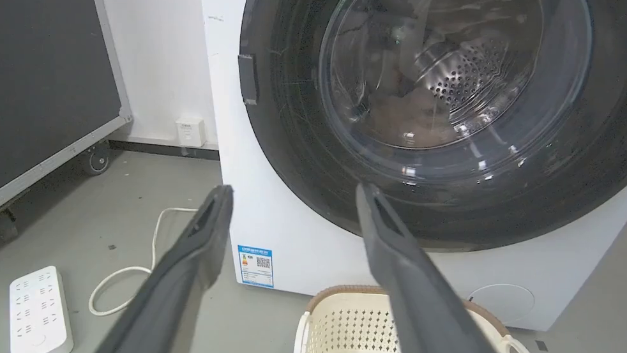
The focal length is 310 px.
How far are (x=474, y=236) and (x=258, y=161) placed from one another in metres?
0.33

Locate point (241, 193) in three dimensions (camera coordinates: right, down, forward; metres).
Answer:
(-0.120, 0.030, 0.519)

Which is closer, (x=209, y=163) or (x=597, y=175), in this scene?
(x=597, y=175)

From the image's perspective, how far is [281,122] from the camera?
0.41m

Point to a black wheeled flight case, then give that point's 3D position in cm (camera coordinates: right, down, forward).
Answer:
(1,67), at (-71.9, -25.3, 65.3)

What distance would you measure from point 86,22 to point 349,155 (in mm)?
958

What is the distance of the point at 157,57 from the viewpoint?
99.8cm

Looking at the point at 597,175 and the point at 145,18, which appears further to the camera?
the point at 145,18

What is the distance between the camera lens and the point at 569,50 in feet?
1.15

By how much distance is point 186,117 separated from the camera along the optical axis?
3.590ft

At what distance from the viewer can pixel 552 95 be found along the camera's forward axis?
0.38m

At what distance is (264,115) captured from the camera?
0.41 m

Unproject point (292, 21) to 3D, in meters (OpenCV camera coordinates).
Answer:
(-0.024, -0.181, 0.360)

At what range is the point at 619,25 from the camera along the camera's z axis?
11.78 inches

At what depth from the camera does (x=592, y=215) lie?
44.1 cm

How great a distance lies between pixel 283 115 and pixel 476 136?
266 millimetres

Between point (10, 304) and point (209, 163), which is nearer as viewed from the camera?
point (10, 304)

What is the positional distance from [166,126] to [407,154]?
0.97m
